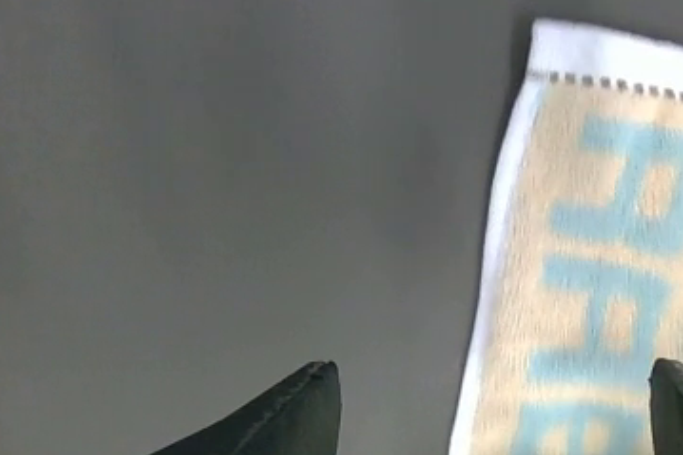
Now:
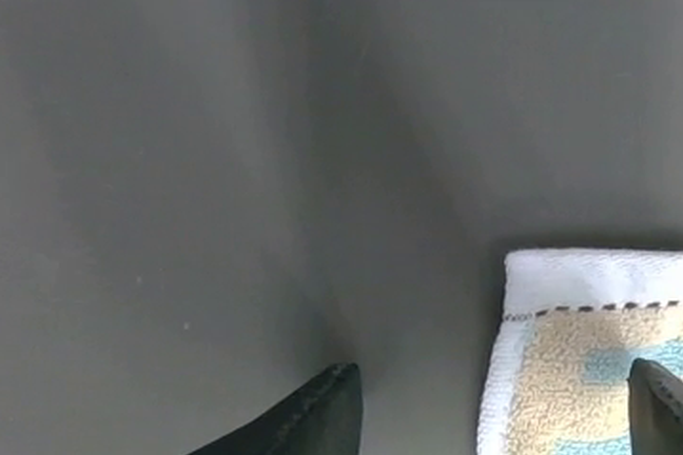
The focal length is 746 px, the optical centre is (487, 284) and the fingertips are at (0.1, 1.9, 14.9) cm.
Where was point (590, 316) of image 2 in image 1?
[590, 88]
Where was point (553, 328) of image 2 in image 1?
[561, 93]
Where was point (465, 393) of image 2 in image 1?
[487, 138]
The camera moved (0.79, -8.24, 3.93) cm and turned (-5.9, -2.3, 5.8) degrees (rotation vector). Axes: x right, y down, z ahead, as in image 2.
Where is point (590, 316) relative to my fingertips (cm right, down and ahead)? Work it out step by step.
In image 1: (590, 88)
Lens distortion: small
With the camera's turn undone = (590, 88) rotated by (5.9, 2.3, -5.8) degrees = (600, -10)
Disparity in y = -10 - 316 = -326 px
Pixels from centre = -10 - 284 = -294 px
Depth = (focal length * move down - pixels from centre * move ahead) / disparity = (746 * (-8.24) - (-294) * 3.93) / (-326) = (-6147.04 - (-1155.42)) / (-326) = -4991.62 / (-326) = 15.3 cm
Right of the camera = (x - centre x) * depth / focal length = (590 - 487) * 15.3 / 746 = 2.1 cm
Down from the camera = (y - centre y) * depth / focal length = (316 - 284) * 15.3 / 746 = 0.7 cm
Offset = (right, down, depth) - fingertips = (2.1, 0.7, 15.3) - (0.1, 1.9, 14.9) = (2.0, -1.2, 0.4) cm
Between the fingers? maybe
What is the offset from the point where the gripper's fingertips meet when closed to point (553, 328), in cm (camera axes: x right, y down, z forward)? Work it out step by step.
In image 1: (561, 93)
Lens distortion: small
With the camera's turn undone = (561, 93) rotated by (5.9, 2.3, -5.8) degrees = (570, -1)
Disparity in y = -1 - 328 = -329 px
Pixels from centre = -1 - 284 = -285 px
Depth = (focal length * move down - pixels from centre * move ahead) / disparity = (746 * (-8.24) - (-285) * 3.93) / (-329) = (-6147.04 - (-1120.05)) / (-329) = -5026.99 / (-329) = 15.3 cm
Right of the camera = (x - centre x) * depth / focal length = (553 - 487) * 15.3 / 746 = 1.4 cm
Down from the camera = (y - centre y) * depth / focal length = (328 - 284) * 15.3 / 746 = 0.9 cm
Offset = (right, down, depth) - fingertips = (1.4, 0.9, 15.3) - (0.1, 1.9, 14.9) = (1.3, -1.0, 0.4) cm
Between the fingers? maybe
